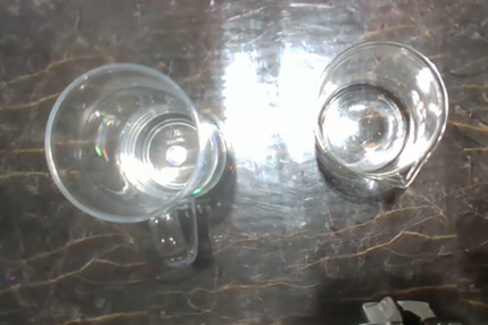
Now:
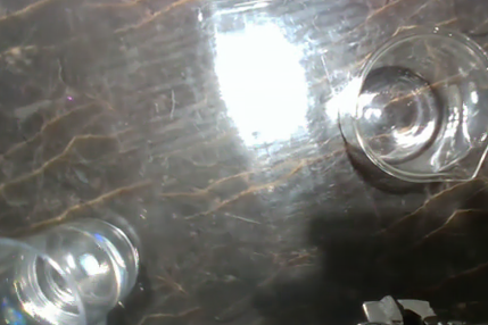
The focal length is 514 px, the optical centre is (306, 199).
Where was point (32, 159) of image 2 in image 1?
[32, 92]
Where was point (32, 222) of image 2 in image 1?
[16, 148]
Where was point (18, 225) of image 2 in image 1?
[4, 148]
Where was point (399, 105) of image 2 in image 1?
[373, 121]
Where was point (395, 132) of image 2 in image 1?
[365, 145]
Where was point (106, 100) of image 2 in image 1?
[110, 55]
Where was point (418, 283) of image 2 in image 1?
[353, 290]
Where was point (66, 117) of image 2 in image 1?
[71, 62]
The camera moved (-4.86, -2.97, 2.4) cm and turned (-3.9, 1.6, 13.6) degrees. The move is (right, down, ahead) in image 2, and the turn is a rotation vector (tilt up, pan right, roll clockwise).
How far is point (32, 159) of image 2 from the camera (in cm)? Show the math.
In image 1: (32, 92)
Lens distortion: small
Corrected for the turn = (32, 92) rotated by (3.9, -1.6, -13.6) degrees = (-12, 125)
Disparity in x = -12 - 32 = -44 px
Pixels from centre = -12 - 306 = -318 px
Depth = (focal length · move right - pixels from centre · move ahead) / disparity = (514 · (-4.86) - (-318) · 2.4) / (-44) = (-2498.04 - (-763.2)) / (-44) = -1734.84 / (-44) = 39.4 cm
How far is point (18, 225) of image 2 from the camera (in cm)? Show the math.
In image 1: (4, 148)
Lens distortion: small
Corrected for the turn = (4, 148) rotated by (3.9, -1.6, -13.6) degrees = (-25, 188)
Disparity in x = -25 - 18 = -43 px
Pixels from centre = -25 - 306 = -331 px
Depth = (focal length · move right - pixels from centre · move ahead) / disparity = (514 · (-4.86) - (-331) · 2.4) / (-43) = (-2498.04 - (-794.4)) / (-43) = -1703.64 / (-43) = 39.6 cm
